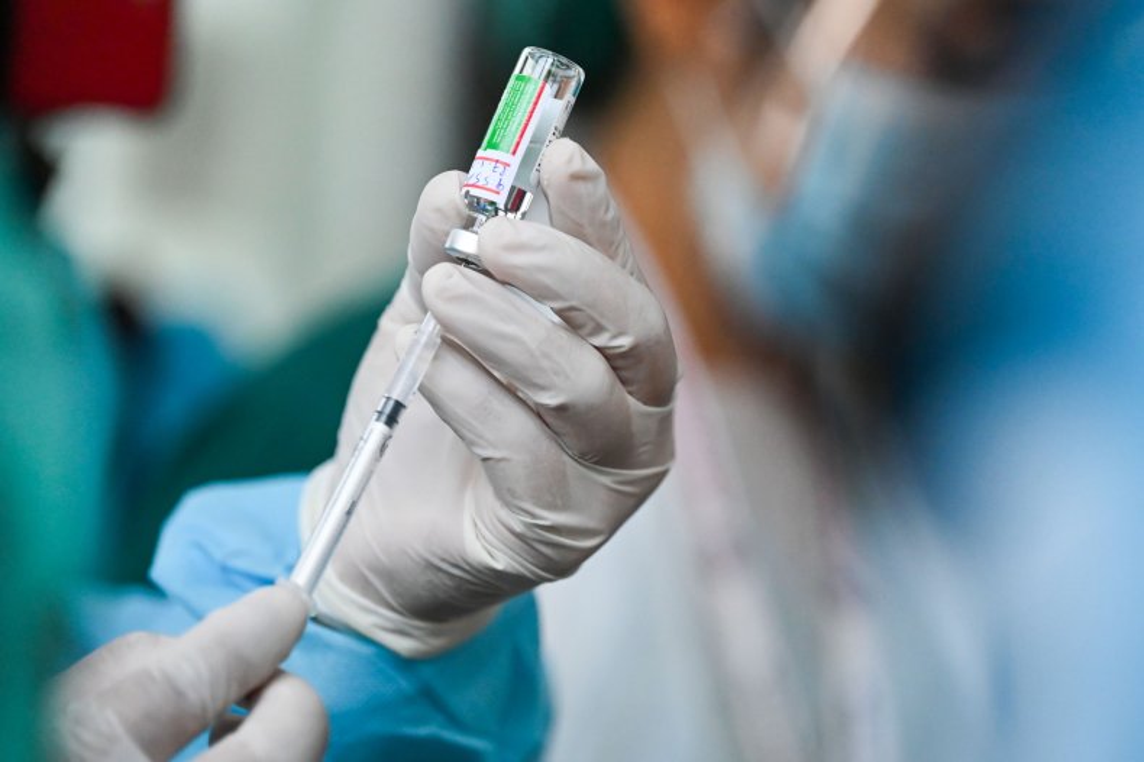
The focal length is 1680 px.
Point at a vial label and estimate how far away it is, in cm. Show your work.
Location: (509, 139)
Opposite edges: (484, 197), (535, 77)
Size in pixels = √((535 − 484)² + (197 − 77)²) = 130 px
Real size ≈ 3.6 cm
Distance from the camera = focal length × real size ÷ size in pixels = 1680 × 3.6 ÷ 130 = 46.5 cm
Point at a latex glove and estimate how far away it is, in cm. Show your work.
Location: (501, 417)
Opposite edges: (401, 652), (606, 183)
Size in pixels = √((606 − 401)² + (652 − 183)²) = 512 px
Real size ≈ 14.8 cm
Distance from the camera = focal length × real size ÷ size in pixels = 1680 × 14.8 ÷ 512 = 48.6 cm
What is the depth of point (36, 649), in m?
0.35
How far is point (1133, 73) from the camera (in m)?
0.69
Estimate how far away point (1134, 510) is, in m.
0.68
